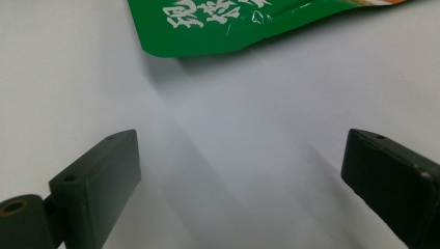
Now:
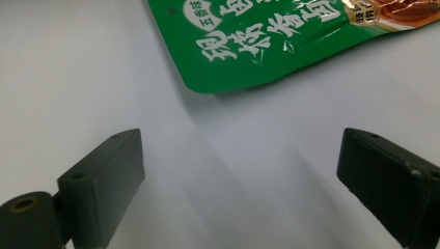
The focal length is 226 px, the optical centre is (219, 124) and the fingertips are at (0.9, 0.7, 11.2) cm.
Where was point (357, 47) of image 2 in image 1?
[328, 20]
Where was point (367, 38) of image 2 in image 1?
[338, 11]
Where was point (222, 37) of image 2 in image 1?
[191, 6]
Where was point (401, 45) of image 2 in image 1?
[377, 21]
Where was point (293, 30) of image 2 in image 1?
[264, 1]
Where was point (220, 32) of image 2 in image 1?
[190, 1]
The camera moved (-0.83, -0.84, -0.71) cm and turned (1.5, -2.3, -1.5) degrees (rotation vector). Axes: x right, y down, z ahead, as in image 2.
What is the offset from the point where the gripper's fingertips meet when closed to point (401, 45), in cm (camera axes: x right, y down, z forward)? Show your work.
Same point in image 1: (377, 21)
Lens distortion: small
Without the rotation = (377, 21) rotated by (-1.5, 2.3, 1.5) degrees = (392, 29)
Disparity in y = 29 - 45 = -16 px
Pixels from centre = 29 - 124 = -95 px
Depth = (focal length * move down - pixels from centre * move ahead) / disparity = (226 * (-0.84) - (-95) * (-0.71)) / (-16) = (-189.84 - 67.45) / (-16) = -257.29 / (-16) = 16.1 cm
Right of the camera: about 13.1 cm
Down from the camera: about -5.7 cm
Offset = (right, down, depth) - fingertips = (13.1, -5.7, 16.1) - (0.9, 0.7, 11.2) = (12.2, -6.4, 4.9) cm
Between the fingers? no
